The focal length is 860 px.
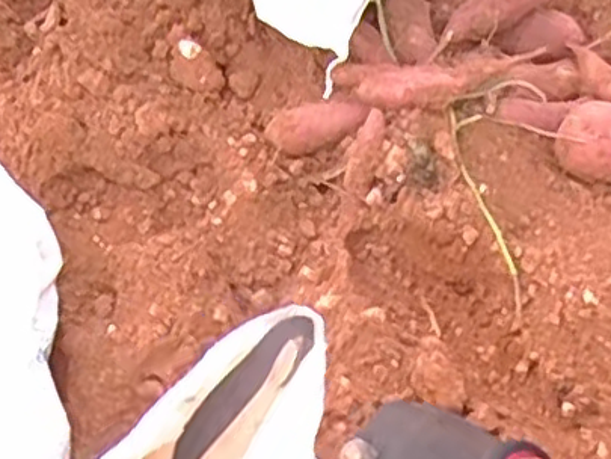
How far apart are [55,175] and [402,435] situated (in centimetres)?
69.1

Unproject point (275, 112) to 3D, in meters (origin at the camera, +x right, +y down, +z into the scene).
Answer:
(-0.038, -0.146, 1.073)

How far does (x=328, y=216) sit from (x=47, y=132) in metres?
0.343

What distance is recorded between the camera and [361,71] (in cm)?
104.2

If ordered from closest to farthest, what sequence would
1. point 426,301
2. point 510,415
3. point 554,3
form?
point 510,415 → point 426,301 → point 554,3

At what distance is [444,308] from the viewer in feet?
2.974

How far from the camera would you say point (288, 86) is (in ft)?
3.592

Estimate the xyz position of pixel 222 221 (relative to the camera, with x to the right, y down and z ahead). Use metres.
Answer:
(-0.092, -0.009, 0.958)

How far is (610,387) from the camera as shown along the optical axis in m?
0.784

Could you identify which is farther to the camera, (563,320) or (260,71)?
(260,71)

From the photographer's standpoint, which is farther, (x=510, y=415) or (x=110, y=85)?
(x=110, y=85)

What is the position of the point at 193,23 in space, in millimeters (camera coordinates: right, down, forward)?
(-147, -271, 1135)

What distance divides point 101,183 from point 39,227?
13.1 cm

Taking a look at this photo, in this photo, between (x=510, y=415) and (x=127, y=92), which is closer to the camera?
(x=510, y=415)

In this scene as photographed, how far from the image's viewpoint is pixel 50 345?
3.014 feet

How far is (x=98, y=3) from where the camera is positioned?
1.155 meters

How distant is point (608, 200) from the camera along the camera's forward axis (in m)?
0.980

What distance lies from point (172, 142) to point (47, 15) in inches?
13.81

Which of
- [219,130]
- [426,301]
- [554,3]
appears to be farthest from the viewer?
[554,3]

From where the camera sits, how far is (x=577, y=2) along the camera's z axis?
45.75 inches

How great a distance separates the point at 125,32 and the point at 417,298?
50.8 centimetres

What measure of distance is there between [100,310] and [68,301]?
0.180 ft

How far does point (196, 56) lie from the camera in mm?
1068
